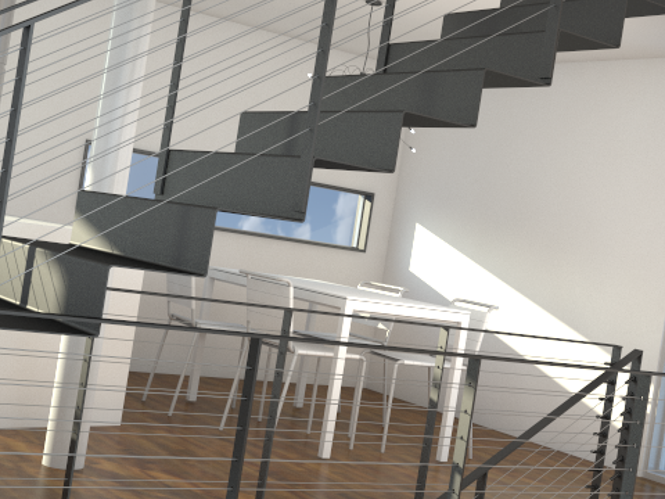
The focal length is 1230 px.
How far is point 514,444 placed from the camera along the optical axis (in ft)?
15.4

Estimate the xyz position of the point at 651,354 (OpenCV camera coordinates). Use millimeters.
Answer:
(1655, 543, 6254)

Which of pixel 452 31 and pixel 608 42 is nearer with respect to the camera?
pixel 608 42

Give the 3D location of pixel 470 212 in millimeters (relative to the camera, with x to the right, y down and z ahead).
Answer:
(868, -231, 7682)

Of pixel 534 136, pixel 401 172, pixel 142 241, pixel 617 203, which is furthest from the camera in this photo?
pixel 401 172

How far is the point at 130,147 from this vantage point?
4.56 meters

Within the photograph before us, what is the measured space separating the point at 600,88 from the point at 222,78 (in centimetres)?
234

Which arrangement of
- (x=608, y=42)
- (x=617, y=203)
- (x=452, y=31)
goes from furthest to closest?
(x=617, y=203)
(x=452, y=31)
(x=608, y=42)

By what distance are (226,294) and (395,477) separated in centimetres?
280

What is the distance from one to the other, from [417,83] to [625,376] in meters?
3.27

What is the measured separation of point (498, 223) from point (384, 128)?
4243 mm

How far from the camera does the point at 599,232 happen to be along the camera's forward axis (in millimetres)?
6694

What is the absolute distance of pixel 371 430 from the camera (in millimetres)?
6512

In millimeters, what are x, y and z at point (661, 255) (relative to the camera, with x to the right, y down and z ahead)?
(1713, 32, 6283)

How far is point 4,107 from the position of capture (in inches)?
275

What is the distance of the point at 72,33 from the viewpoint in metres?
7.15

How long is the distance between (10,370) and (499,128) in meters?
3.58

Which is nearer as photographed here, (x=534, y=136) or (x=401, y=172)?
(x=534, y=136)

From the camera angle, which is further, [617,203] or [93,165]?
[617,203]

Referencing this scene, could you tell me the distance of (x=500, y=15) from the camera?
4.12 metres

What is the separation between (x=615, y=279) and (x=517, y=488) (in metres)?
1.62

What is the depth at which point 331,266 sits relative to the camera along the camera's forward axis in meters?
8.19

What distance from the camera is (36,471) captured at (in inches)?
174
